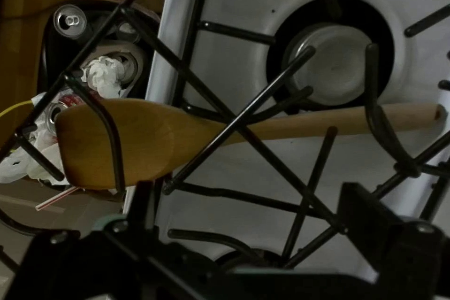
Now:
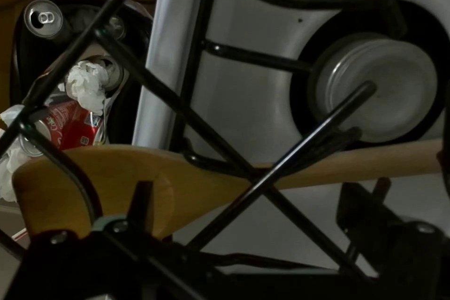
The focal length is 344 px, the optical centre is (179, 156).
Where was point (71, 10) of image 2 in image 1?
[93, 16]
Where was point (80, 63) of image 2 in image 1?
[100, 57]
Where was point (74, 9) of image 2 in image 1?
[96, 16]
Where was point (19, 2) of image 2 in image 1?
[44, 11]
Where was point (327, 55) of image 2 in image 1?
[294, 38]
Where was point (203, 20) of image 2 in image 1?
[199, 8]
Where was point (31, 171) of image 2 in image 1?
[69, 114]
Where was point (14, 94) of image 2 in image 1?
[42, 84]
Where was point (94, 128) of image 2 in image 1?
hidden
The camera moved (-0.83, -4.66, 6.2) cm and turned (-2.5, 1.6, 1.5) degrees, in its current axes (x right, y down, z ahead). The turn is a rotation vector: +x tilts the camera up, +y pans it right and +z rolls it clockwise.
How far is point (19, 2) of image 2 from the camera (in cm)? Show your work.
Same point in image 1: (44, 11)
Lens distortion: small
Without the rotation = (44, 11) rotated by (2.5, -1.6, -1.5) degrees = (26, -5)
Parallax in x = 26 - 19 = 7 px, too small to triangulate
Depth ≈ 101.7 cm
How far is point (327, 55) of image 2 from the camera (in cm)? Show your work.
Same point in image 1: (294, 38)
Lens distortion: small
Without the rotation = (294, 38) rotated by (2.5, -1.6, -1.5) degrees = (282, 19)
Parallax in x = 282 - 327 = -45 px
Pixels from centre = 282 - 179 = 103 px
Depth = (focal length · move right - pixels from centre · move ahead) / parallax = (344 · (-0.83) - 103 · 6.2) / (-45) = (-285.52 - 638.6) / (-45) = -924.12 / (-45) = 20.5 cm
